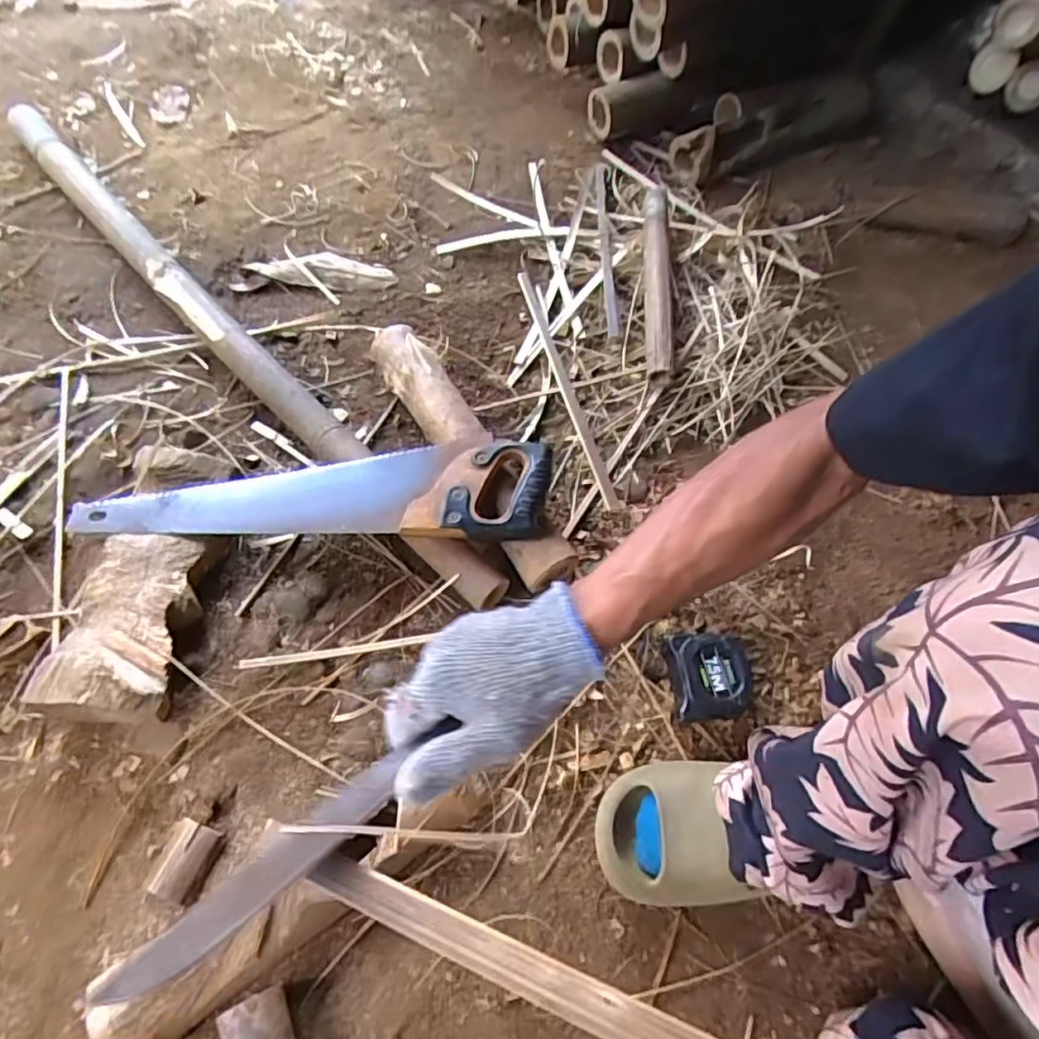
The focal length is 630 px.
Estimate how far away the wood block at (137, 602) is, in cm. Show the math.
Edge pixels: (190, 451), (88, 721)
Physical size ≈ 29.5 cm
Size in pixels = √((190 − 88)² + (721 − 451)²) = 289 px
Depth = focal length × physical size ÷ size in pixels = 630 × 29.5 ÷ 289 = 64.3 cm
